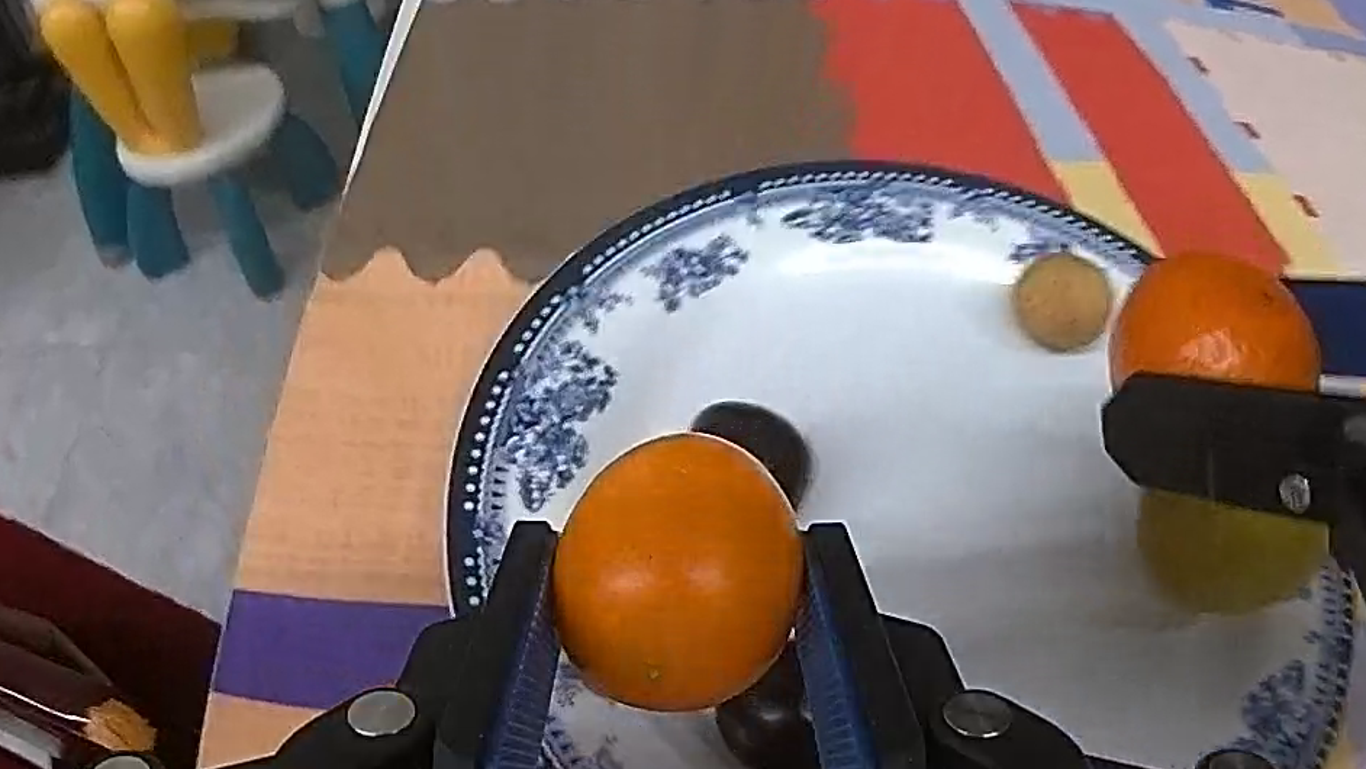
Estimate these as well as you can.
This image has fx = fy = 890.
### A time-of-flight sensor at the camera times light round trips. Which gives the longer round trip: the orange @ <675, 576> or the green fruit @ <1214, 556>?
The green fruit.

### If the orange @ <675, 576> were picked up and set down right beside the green fruit @ <1214, 556>, would it have moved mostly away from the camera or toward the camera?
Away from the camera.

### To wedge a folded napkin into the gap between the orange @ <675, 576> and the green fruit @ <1214, 556>, which side of the green fruit @ <1214, 556> should it go against, from the camera's view: left or right?
Left.

### If sunlight bounced off a mirror at the green fruit @ <1214, 556> and landed on the orange @ <675, 576>, which way in the frame would the reflected light travel, left or right?
Left.

